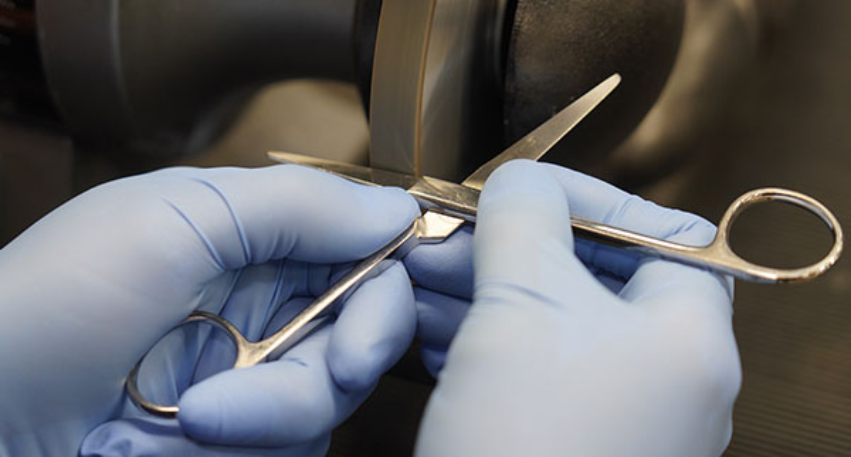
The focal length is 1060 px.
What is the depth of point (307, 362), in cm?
26.1
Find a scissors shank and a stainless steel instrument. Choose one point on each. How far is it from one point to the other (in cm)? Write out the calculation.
Scissors shank: at (329, 297), depth ≈ 26.2 cm
Stainless steel instrument: at (463, 206), depth ≈ 26.9 cm
Gap across the image ≈ 4.0 cm
Depth gap = 26.9 - 26.2 = 0.7 cm
Distance = √(gap across the image² + depth gap²) = √(4.0² + 0.7²) = 4.1 cm
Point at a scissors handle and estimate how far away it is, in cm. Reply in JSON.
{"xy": [285, 332], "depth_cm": 25.6}
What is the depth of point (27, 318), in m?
0.249
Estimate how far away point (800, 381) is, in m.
0.348
